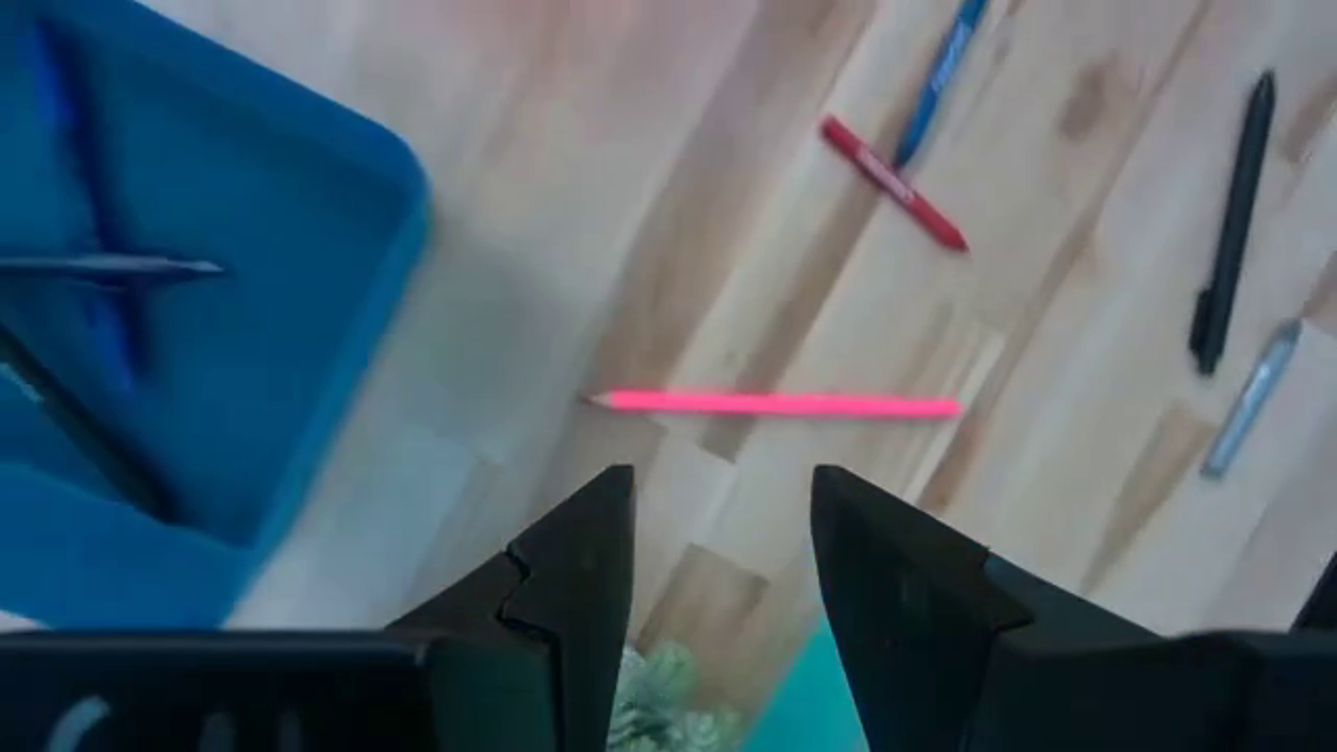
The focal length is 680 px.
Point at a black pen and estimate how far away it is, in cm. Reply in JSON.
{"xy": [1218, 295], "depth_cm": 32.7}
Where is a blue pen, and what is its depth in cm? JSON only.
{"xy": [949, 55], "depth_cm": 29.6}
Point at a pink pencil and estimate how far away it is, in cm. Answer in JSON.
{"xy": [629, 400], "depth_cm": 29.4}
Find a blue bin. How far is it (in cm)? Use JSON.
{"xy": [266, 184], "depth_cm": 26.5}
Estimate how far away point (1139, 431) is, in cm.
33.4
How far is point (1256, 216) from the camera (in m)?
0.330
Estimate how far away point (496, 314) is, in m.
0.285
